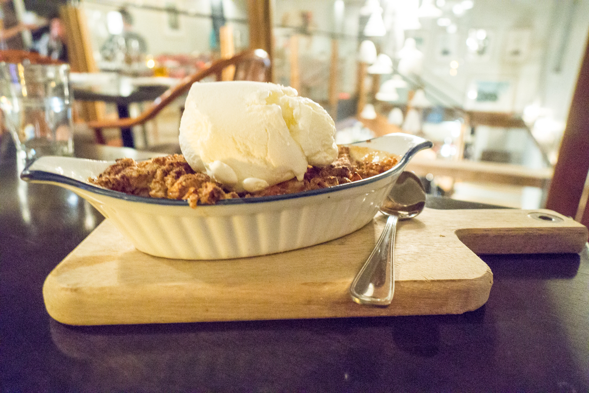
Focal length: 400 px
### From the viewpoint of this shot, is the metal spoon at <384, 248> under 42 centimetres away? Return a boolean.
True

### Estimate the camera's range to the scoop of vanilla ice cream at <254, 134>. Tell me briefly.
19.8 centimetres, roughly.

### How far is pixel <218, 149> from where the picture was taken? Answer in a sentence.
Its depth is about 20.0 centimetres.

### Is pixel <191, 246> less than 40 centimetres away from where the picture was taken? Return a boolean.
True

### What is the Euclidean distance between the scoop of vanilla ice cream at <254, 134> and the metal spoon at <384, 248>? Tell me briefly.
Roughly 8.6 centimetres in a straight line.

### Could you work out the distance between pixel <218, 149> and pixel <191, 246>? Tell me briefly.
Roughly 4.9 centimetres in a straight line.

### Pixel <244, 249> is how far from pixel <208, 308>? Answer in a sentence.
I get 3.3 centimetres.

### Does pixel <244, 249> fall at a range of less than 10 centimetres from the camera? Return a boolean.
False

